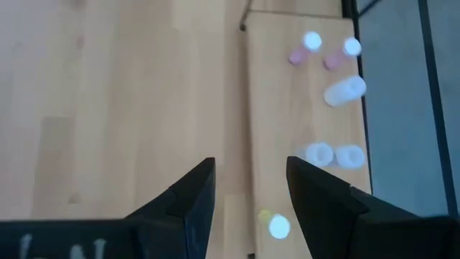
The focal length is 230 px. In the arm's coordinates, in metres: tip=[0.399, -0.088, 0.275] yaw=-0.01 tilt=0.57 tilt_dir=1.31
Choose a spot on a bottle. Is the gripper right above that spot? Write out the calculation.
Bottle: at (312, 42)
Going straight down, the gripper lands at: (207, 169)
Error right in the picture ≈ 0.137 m
Error up in the picture ≈ 0.177 m
Picture right, in the arm's axes = (cos(yaw), sin(yaw)) = (cos(-0.01), sin(-0.01)) = (1.000, -0.010)
Picture up, in the arm's axes = (-sin(yaw), cos(yaw)) = (0.010, 1.000)
Move = error right · picture right + error up · picture up = 0.137 · (1.000, -0.010) + 0.177 · (0.010, 1.000) = (0.139, 0.176) m
Goal = tip + move = (0.399, -0.088) + (0.139, 0.176) = (0.538, 0.088) m
Length of the move = √(0.139² + 0.176²) = 0.224 m
Lined up (within 0.02 m)? 0.224 ≥ 0.02, so no
